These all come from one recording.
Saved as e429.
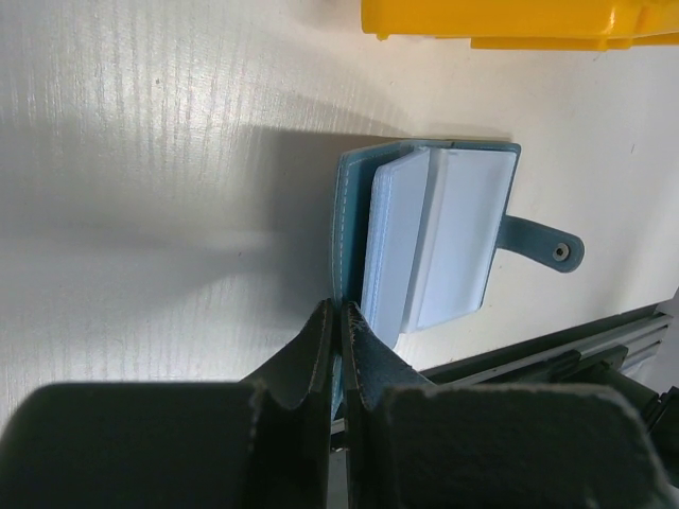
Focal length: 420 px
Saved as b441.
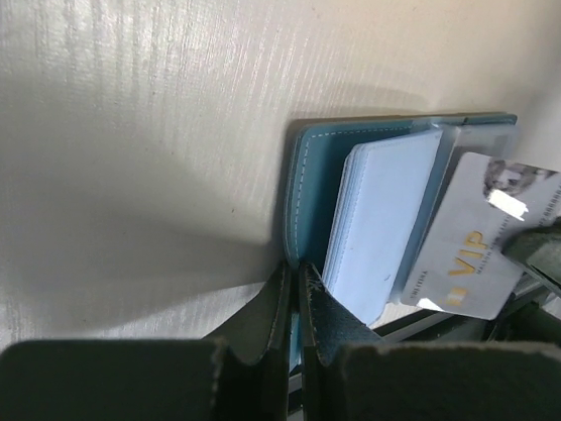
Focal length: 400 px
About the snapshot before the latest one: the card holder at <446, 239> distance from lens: 19 centimetres
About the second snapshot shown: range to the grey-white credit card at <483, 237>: 18 centimetres
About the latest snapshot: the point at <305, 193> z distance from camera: 13 centimetres
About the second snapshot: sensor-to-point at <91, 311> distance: 11 centimetres
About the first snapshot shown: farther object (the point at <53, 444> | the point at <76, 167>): the point at <76, 167>
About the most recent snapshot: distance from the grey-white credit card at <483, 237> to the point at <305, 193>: 11 centimetres
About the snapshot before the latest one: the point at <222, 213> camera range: 14 centimetres
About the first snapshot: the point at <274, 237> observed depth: 16 centimetres
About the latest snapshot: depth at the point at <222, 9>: 9 centimetres
